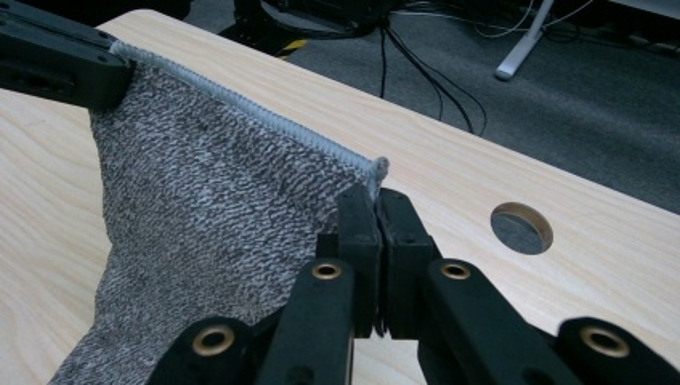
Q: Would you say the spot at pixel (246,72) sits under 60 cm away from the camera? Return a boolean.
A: true
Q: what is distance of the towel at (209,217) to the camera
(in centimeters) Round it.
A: 13 cm.
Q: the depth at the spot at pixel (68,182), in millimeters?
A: Maybe 298 mm.
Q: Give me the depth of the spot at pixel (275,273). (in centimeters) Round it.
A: 10 cm.
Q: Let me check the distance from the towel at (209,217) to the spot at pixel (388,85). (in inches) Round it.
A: Estimated: 55 in.
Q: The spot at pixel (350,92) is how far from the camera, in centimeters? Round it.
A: It's 38 cm away.
